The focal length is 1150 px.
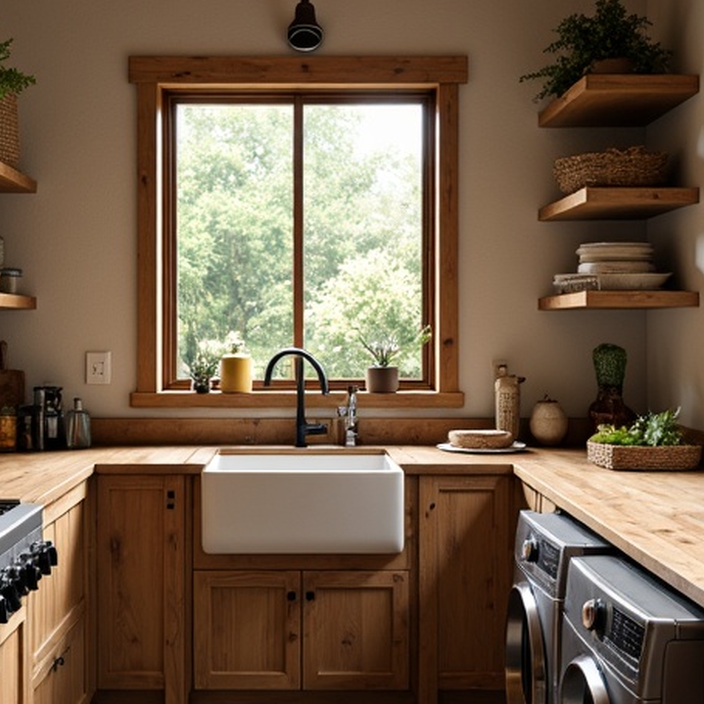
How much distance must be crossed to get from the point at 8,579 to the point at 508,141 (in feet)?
8.47

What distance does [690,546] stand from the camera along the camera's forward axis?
230 cm

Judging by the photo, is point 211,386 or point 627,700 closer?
point 627,700

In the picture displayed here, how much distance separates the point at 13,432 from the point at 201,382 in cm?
71

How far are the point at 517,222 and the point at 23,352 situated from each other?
1.89 m

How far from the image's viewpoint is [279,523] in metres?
3.56

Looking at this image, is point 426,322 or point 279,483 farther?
point 426,322

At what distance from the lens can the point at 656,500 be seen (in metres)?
2.90

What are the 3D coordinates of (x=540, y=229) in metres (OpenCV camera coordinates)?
(0.69, -0.45, 4.27)

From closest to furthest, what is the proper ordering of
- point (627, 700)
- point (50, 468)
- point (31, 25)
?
point (627, 700), point (50, 468), point (31, 25)

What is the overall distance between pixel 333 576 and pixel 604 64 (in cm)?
187

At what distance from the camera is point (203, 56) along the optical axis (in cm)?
418

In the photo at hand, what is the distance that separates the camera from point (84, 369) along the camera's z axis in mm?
4206

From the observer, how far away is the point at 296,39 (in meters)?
4.12

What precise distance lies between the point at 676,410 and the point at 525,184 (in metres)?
0.99

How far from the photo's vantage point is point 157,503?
3.63 meters

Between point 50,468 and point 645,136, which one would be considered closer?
point 50,468

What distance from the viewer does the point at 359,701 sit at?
148 inches

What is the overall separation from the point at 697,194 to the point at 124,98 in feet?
6.72

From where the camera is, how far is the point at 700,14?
3706 mm

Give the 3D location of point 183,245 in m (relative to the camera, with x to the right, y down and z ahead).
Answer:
(-0.65, -0.41, 4.34)

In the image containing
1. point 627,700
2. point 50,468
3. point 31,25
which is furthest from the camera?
point 31,25

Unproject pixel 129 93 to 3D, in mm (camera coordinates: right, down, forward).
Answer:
(-830, -961, 4186)
